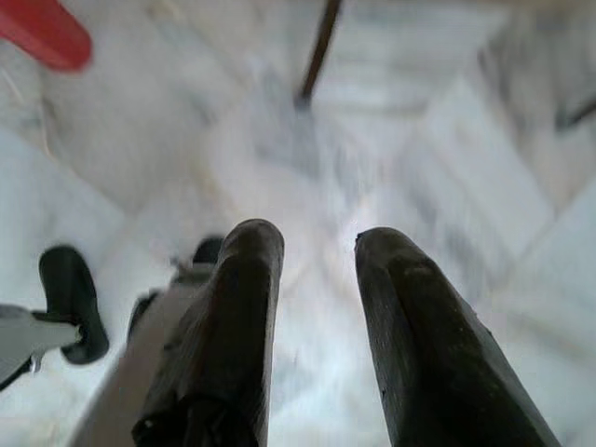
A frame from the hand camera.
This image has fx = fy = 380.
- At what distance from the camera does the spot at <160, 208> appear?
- About 61.5 centimeters.
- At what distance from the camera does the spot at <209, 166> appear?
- About 61.9 centimeters.
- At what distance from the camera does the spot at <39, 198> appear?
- About 60.1 centimeters.
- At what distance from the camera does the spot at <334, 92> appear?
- About 63.3 centimeters.
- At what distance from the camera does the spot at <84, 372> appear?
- About 62.1 centimeters.
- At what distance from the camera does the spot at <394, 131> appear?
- About 64.4 centimeters.
